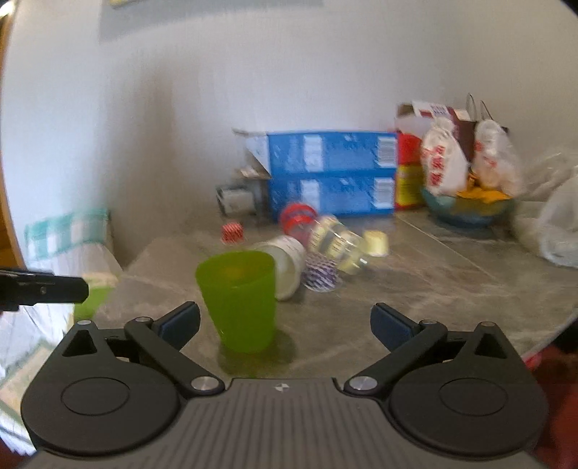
### Tell me the distance from the viewpoint to the checked cloth at (65, 231). In mm, please.
705 mm.

### Tell me the distance from the viewpoint to the point at (341, 337). In mm, please.
256 mm.

### Tell me the distance from the viewpoint to the point at (421, 317). In mm, please.
264 mm.

### Tell me the distance from the viewpoint to the point at (259, 149). In mm, please.
563 mm.

### Tell me the distance from the viewpoint to the point at (265, 238). In mm, please.
538 mm.

### Tell me the distance from the viewpoint to the point at (493, 269). In mm, please.
329 mm.

